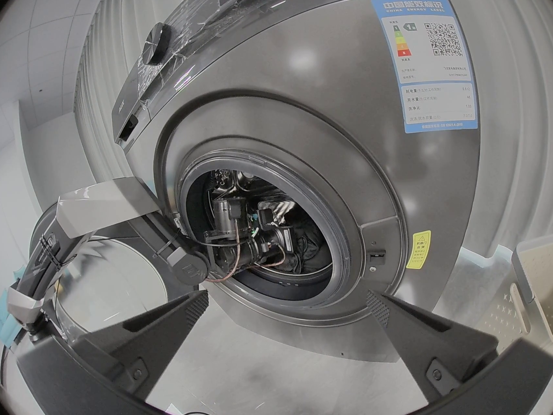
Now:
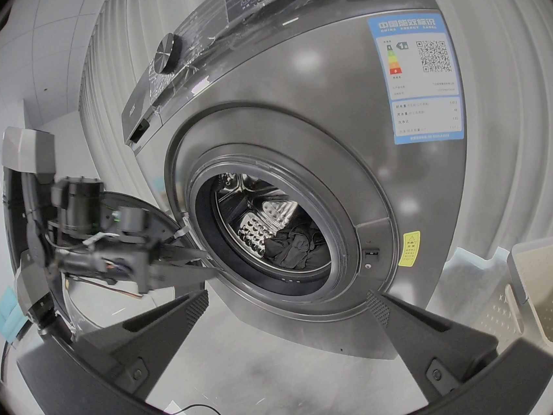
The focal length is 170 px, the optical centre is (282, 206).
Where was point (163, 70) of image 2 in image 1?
[150, 61]
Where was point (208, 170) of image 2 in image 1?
[198, 166]
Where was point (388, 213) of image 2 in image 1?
[397, 210]
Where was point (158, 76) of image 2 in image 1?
[146, 68]
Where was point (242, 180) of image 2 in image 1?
[237, 180]
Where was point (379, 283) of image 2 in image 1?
[384, 286]
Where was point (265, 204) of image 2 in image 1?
[261, 204]
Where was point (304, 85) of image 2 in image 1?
[302, 68]
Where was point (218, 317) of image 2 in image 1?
[215, 322]
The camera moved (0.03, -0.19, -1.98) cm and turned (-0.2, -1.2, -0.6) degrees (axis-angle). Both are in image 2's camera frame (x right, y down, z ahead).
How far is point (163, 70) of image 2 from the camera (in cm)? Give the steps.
In image 1: (150, 61)
Lens distortion: too large to triangulate
Depth ~ 15.7 cm
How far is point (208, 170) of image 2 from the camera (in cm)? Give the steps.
In image 1: (198, 166)
Lens distortion: too large to triangulate
Depth ~ 24.1 cm
